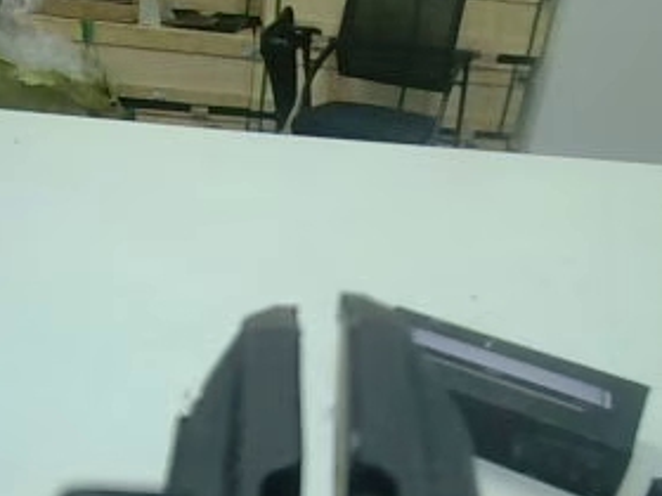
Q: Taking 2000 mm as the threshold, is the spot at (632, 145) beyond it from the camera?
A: Yes.
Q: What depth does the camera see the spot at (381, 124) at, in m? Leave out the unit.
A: 2.586
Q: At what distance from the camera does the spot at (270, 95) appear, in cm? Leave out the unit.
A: 288.0
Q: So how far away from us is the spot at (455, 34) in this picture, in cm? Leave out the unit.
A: 271.7
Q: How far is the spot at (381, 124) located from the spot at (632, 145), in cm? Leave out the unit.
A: 106.4
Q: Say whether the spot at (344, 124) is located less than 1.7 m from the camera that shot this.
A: No.
